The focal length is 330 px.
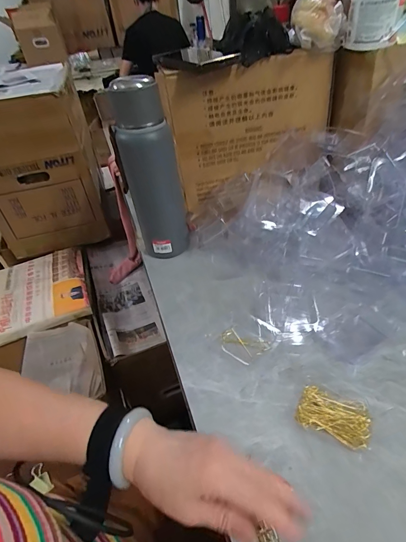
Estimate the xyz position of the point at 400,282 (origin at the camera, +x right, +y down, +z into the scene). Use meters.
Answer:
(0.277, 0.017, 0.447)

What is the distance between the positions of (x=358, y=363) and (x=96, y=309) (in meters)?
0.843

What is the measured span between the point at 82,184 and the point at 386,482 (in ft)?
3.665

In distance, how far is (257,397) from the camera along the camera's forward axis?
37.3cm

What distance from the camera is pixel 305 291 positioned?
479mm

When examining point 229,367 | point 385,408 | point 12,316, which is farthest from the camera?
point 12,316

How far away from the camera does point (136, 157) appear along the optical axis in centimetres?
52.1

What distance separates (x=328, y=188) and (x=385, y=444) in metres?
0.365

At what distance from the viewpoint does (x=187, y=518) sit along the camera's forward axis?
26.1 centimetres

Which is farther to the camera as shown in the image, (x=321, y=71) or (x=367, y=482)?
(x=321, y=71)

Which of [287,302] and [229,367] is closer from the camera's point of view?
[229,367]

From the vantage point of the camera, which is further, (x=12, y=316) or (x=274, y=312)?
(x=12, y=316)

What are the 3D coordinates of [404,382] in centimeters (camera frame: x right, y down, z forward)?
(23.3, 12.8, 36.5)

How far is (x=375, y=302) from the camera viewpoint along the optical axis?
0.449 metres

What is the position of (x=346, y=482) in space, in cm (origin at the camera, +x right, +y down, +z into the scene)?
(13.4, 19.7, 29.4)

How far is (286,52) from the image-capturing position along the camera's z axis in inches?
20.90

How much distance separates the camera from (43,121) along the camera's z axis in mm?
974

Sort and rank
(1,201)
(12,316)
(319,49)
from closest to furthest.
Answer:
(319,49), (12,316), (1,201)

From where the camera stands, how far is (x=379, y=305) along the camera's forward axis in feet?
1.464

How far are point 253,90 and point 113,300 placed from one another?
75.9 cm

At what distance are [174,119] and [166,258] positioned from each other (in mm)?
235

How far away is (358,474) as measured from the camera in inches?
11.71

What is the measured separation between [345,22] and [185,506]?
67.2 cm
